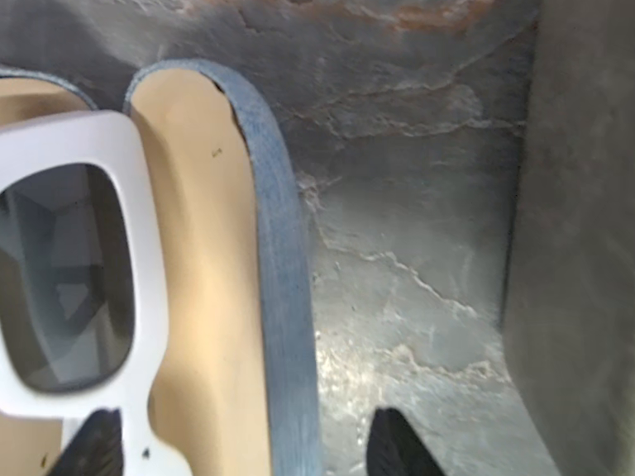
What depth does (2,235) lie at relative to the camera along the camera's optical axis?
116 mm

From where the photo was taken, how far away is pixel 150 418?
139 mm

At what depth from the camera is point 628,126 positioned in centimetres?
10.7

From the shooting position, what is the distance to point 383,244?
162 millimetres

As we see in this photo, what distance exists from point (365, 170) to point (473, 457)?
0.286 ft

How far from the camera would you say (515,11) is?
0.485 ft

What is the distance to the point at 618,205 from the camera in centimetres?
11.1

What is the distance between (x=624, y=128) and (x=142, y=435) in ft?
0.384

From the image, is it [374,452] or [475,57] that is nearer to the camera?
[374,452]

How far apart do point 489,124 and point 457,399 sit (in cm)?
7.5

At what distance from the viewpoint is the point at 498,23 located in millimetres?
148

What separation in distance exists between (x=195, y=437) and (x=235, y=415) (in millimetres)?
14

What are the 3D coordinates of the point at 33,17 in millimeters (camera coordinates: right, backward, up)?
(-76, -133, 54)

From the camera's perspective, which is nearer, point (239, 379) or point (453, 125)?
point (239, 379)

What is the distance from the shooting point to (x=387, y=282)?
0.166m

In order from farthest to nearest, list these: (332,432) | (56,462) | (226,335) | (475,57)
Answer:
(332,432) > (475,57) > (226,335) > (56,462)

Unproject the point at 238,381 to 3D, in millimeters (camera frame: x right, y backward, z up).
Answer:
(-19, -130, -29)

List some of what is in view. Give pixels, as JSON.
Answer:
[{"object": "blue denim glasses case", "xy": [200, 196]}]
